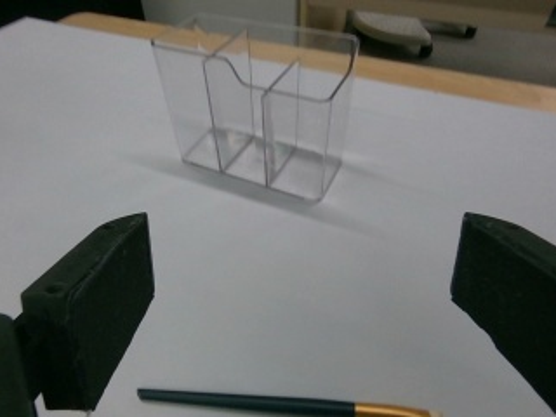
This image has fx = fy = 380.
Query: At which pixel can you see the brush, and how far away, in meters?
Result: [266, 400], 0.183 m
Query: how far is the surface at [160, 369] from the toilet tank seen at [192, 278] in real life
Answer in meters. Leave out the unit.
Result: Not in view.
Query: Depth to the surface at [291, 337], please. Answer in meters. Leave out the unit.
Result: 0.207
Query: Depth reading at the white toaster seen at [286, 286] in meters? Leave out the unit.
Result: Not in the image.
